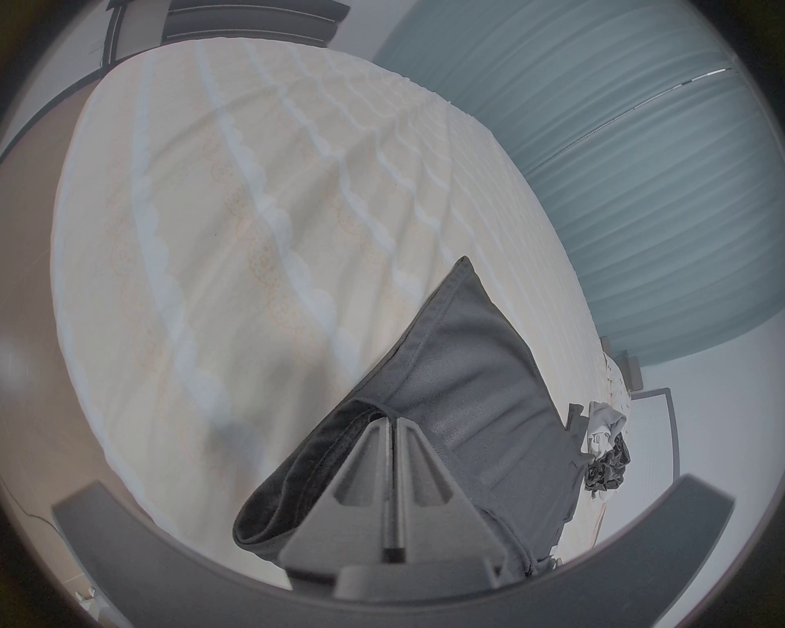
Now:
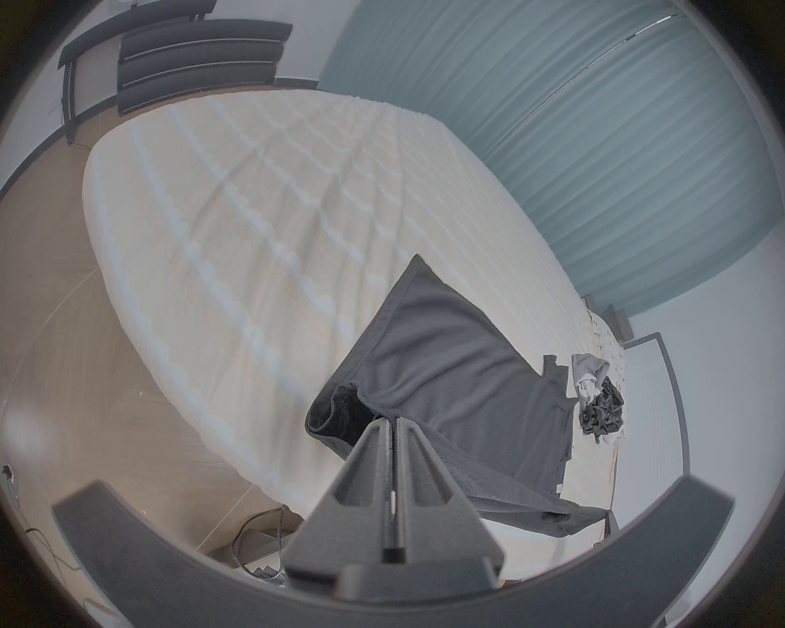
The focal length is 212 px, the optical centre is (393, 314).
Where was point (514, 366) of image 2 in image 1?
[546, 418]
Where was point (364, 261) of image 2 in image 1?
[393, 250]
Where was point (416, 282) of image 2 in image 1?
[460, 296]
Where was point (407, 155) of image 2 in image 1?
[455, 146]
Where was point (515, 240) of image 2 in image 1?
[553, 265]
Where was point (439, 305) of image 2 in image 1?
[483, 333]
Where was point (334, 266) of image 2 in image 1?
[347, 248]
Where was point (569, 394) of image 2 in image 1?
[583, 448]
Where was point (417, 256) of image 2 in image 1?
[465, 260]
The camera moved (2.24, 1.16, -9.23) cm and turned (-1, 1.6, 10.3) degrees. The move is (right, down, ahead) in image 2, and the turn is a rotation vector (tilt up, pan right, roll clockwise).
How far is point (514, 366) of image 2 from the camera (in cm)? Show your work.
Same point in image 1: (546, 418)
Lens distortion: too large to triangulate
Depth by eye ~ 35.7 cm
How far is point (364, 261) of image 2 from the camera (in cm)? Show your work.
Same point in image 1: (393, 250)
Lens distortion: small
Corrected for the turn = (393, 250) rotated by (1, -1.6, -10.3) degrees = (375, 247)
Shift in y = 247 - 261 = -14 px
Pixels from centre = 247 - 314 = -67 px
Depth = (focal length * move down - pixels from centre * move ahead) / shift = (212 * 1.16 - (-67) * (-9.23)) / (-14) = (245.92 - 618.41) / (-14) = -372.49 / (-14) = 26.6 cm
